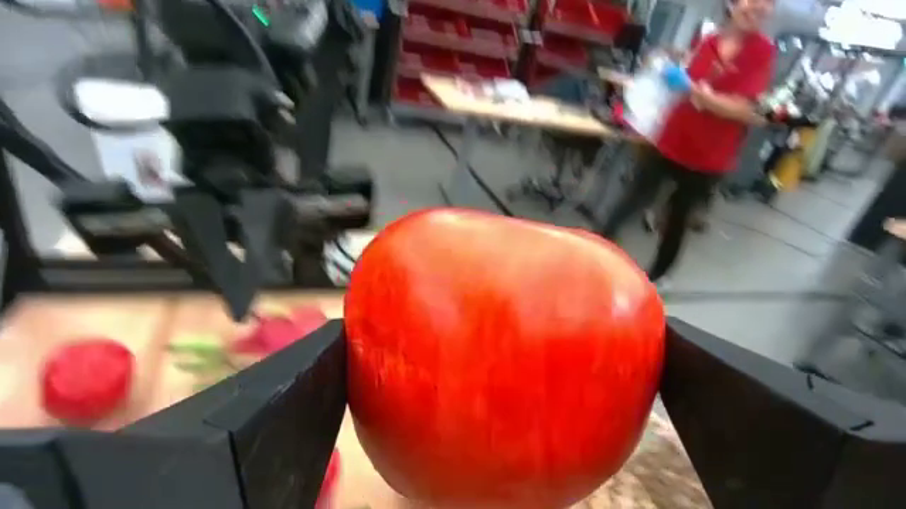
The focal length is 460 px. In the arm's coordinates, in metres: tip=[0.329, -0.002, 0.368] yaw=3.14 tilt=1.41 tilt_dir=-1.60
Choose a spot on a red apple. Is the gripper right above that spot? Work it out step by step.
Red apple: at (504, 308)
Going straight down, the gripper lands at: (499, 334)
Offset right in the picture ≈ -0.006 m
Offset up in the picture ≈ -0.020 m, after correcting for the viewing angle (in raw pixels, the point is above the landing spot)
Picture right, in the arm's axes = (cos(yaw), sin(yaw)) = (cos(3.14), sin(3.14)) = (-1.000, 0.002)
Picture up, in the arm's axes = (-sin(yaw), cos(yaw)) = (-0.002, -1.000)
Move = offset right × picture right + offset up × picture up = -0.006 × (-1.000, 0.002) + (-0.020) × (-0.002, -1.000) = (0.006, 0.020) m
Goal = tip + move = (0.329, -0.002) + (0.006, 0.020) = (0.335, 0.018) m
Length of the move = √(0.006² + 0.020²) = 0.021 m
Lined up (within 0.02 m)? 0.021 ≥ 0.02, so no
